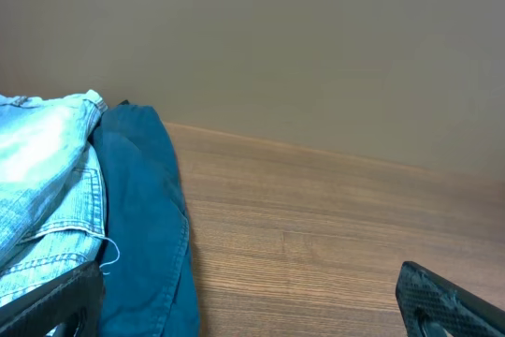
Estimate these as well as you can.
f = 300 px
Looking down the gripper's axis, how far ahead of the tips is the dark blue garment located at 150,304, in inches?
3.2
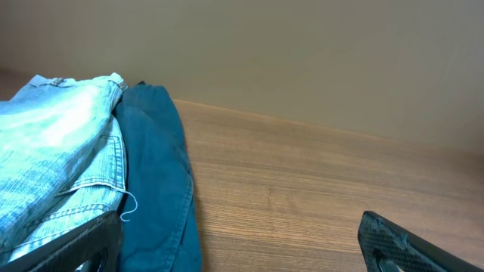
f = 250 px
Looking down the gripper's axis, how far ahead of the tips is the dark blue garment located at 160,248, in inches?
3.1
